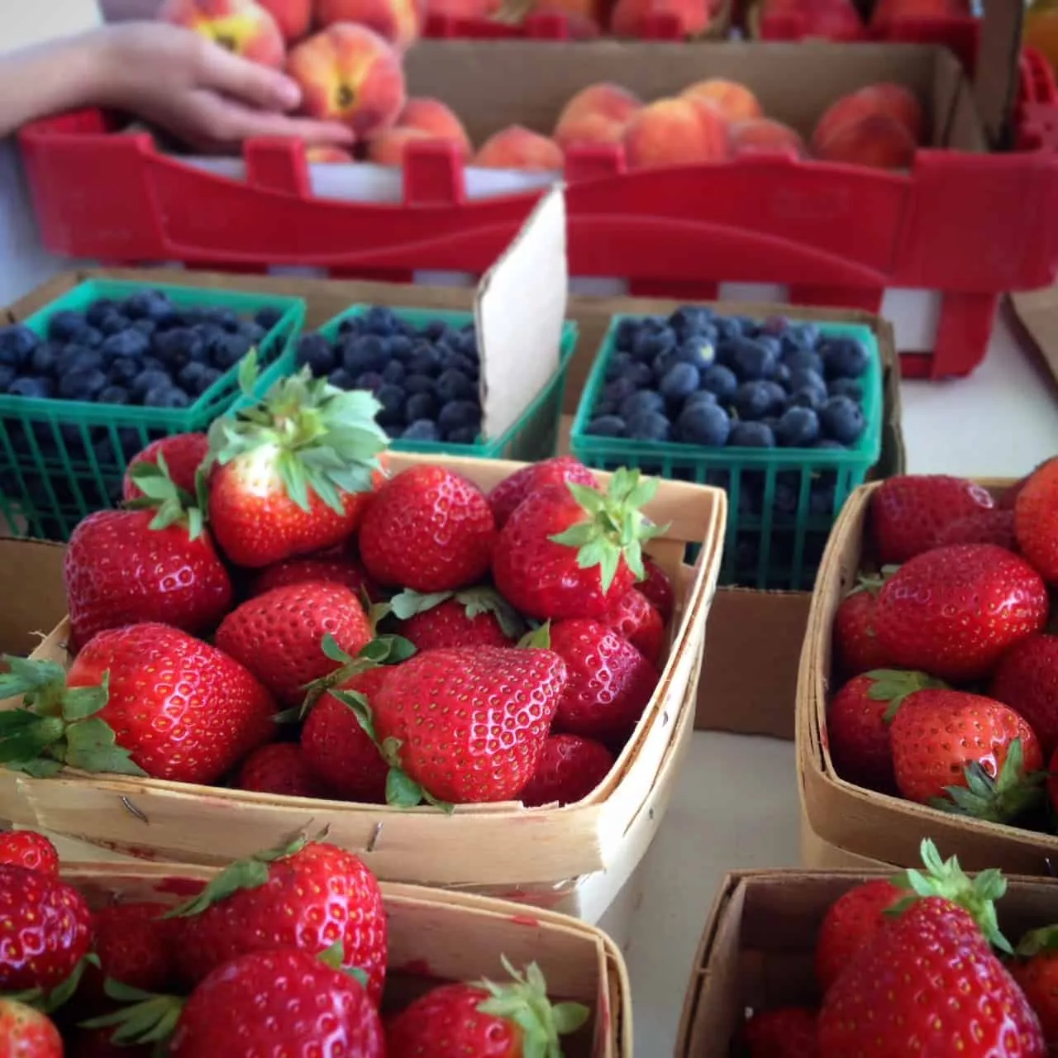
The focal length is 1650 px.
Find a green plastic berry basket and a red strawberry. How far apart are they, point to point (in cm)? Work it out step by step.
Green plastic berry basket: at (514, 438), depth ≈ 62.4 cm
Red strawberry: at (287, 912), depth ≈ 39.1 cm
Gap in the image plane ≈ 13.6 cm
Depth gap = 62.4 - 39.1 = 23.3 cm
Total distance = √(gap in the image plane² + depth gap²) = √(13.6² + 23.3²) = 27.0 cm
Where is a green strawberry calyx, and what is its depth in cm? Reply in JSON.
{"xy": [305, 435], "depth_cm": 49.9}
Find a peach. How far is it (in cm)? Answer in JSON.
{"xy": [350, 78], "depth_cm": 81.9}
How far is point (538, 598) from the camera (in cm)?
48.1
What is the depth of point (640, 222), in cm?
71.6
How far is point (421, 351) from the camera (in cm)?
66.3
